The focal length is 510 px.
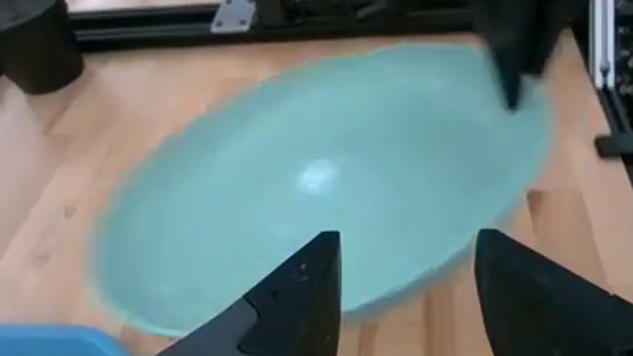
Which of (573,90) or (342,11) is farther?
(342,11)

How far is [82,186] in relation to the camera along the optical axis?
0.529m

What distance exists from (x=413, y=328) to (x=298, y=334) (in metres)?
0.326

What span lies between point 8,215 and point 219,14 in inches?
13.09

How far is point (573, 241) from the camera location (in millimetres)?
392

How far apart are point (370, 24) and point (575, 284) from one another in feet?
1.873

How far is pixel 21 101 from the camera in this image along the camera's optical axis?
2.113ft

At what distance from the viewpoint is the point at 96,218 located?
1.632ft

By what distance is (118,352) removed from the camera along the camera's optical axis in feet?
1.236

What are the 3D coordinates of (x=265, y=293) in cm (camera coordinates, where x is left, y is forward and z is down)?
(0.7, 7.8, 1.7)

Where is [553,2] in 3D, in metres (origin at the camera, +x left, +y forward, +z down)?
(-0.114, 0.235, -0.085)

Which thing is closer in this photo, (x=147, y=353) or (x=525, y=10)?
(x=525, y=10)

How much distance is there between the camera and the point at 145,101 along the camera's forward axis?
0.606m

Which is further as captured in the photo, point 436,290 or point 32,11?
point 32,11

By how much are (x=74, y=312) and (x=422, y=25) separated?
46.5cm

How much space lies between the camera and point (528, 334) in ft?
0.257

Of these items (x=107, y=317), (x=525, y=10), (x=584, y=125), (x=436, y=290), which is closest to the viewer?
(x=525, y=10)

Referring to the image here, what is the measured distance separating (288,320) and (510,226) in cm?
38.2

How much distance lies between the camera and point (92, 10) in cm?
73.4

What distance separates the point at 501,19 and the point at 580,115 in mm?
295

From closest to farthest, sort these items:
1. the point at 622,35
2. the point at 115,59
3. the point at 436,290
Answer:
1. the point at 436,290
2. the point at 622,35
3. the point at 115,59

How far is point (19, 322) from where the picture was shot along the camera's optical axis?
0.435 meters

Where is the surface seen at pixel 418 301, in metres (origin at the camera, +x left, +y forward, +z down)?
(-0.078, 0.383, 0.094)
